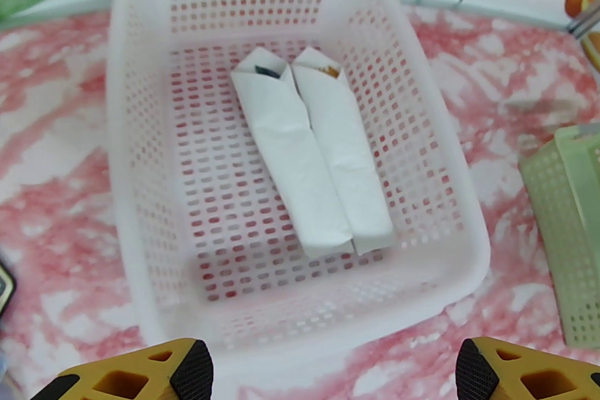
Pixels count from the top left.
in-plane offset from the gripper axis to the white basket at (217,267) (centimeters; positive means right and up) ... (-8.6, -14.1)
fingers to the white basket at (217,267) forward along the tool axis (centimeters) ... 18.9
